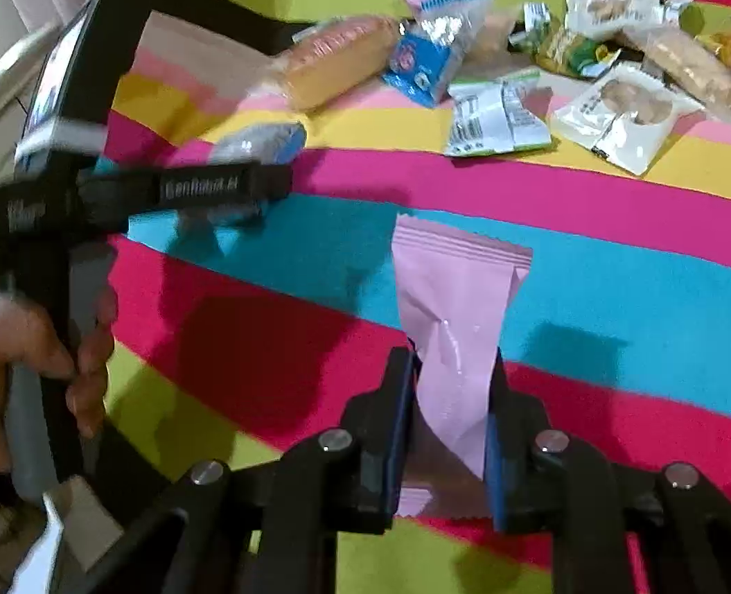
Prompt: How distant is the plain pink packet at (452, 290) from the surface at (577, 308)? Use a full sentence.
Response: The surface at (577, 308) and the plain pink packet at (452, 290) are 5.8cm apart.

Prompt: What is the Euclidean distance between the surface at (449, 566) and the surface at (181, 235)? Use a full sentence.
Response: The actual distance between the surface at (449, 566) and the surface at (181, 235) is close to 22.1cm.

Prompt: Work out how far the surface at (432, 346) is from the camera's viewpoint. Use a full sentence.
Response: Measured from the camera, the surface at (432, 346) is 10.7cm away.

